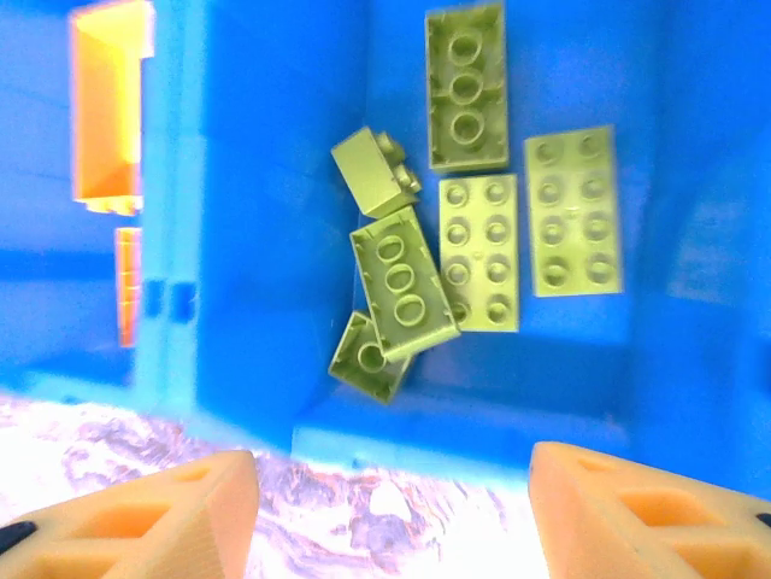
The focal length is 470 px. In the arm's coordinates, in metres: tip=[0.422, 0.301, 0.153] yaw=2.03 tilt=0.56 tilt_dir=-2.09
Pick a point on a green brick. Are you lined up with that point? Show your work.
Green brick: at (464, 39)
Going straight down, the gripper lands at: (484, 369)
Gap right in the picture ≈ -0.001 m
Gap up in the picture ≈ 0.136 m
Picture right, in the arm's axes = (cos(yaw), sin(yaw)) = (cos(2.03), sin(2.03)) = (-0.443, 0.896)
Picture up, in the arm's axes = (-sin(yaw), cos(yaw)) = (-0.896, -0.443)
Move = gap right * picture right + gap up * picture up = -0.001 * (-0.443, 0.896) + 0.136 * (-0.896, -0.443) = (-0.121, -0.061) m
Goal = tip + move = (0.422, 0.301) + (-0.121, -0.061) = (0.301, 0.240) m
Length of the move = sqrt((-0.121)^2 + (-0.061)^2) = 0.136 m
Lined up (within 0.02 m)? 0.136 >= 0.02, so no
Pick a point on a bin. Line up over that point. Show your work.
Bin: at (263, 244)
Going straight down, the gripper lands at: (484, 369)
Gap right in the picture ≈ -0.064 m
Gap up in the picture ≈ 0.053 m
Picture right, in the arm's axes = (cos(yaw), sin(yaw)) = (cos(2.03), sin(2.03)) = (-0.443, 0.896)
Picture up, in the arm's axes = (-sin(yaw), cos(yaw)) = (-0.896, -0.443)
Move = gap right * picture right + gap up * picture up = -0.064 * (-0.443, 0.896) + 0.053 * (-0.896, -0.443) = (-0.019, -0.081) m
Goal = tip + move = (0.422, 0.301) + (-0.019, -0.081) = (0.403, 0.220) m
Length of the move = sqrt((-0.019)^2 + (-0.081)^2) = 0.083 m
Lined up already (within 0.02 m)? 0.083 >= 0.02, so no
